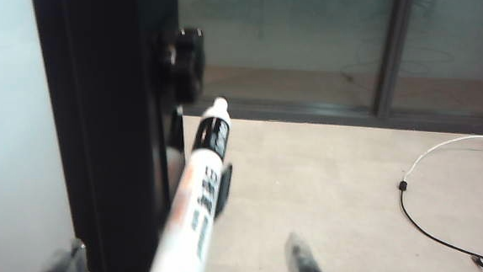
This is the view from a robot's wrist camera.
Input: How much farther forward along the gripper's axis is the pen seen at (194, 215) than the fingertips?
Output: 1.8 centimeters
